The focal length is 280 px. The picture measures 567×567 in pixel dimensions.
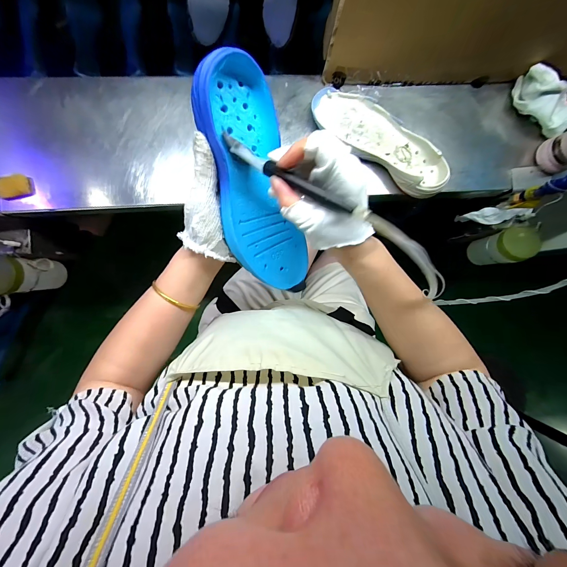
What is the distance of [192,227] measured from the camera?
294 mm

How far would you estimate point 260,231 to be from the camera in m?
0.329

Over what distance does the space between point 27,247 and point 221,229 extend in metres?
0.514

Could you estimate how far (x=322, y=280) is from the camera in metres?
0.689

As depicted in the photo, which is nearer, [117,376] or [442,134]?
[117,376]

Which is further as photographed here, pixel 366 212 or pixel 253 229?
pixel 253 229

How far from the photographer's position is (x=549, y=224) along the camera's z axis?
87.8 centimetres

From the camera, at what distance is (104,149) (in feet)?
1.665

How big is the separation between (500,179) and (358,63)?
0.362 meters

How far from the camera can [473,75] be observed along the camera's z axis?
542 mm

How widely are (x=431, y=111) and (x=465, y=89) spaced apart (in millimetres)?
79

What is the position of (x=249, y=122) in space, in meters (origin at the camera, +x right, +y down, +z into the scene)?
(-0.035, -0.169, 0.291)

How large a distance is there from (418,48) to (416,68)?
43 mm

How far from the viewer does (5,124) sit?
494 mm

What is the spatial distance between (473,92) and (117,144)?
0.699 m

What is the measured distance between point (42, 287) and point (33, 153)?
0.278m

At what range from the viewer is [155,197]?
0.517m

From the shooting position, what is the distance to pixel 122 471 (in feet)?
0.595

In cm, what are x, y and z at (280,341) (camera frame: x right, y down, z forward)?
(-0.2, 5.3, 25.7)

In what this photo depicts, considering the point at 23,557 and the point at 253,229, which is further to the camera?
the point at 253,229

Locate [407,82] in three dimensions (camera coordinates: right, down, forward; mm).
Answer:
(241, -391, 541)

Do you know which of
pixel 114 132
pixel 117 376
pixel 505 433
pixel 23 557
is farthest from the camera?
pixel 114 132

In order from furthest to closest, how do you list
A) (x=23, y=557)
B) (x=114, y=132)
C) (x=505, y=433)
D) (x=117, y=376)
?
1. (x=114, y=132)
2. (x=117, y=376)
3. (x=505, y=433)
4. (x=23, y=557)
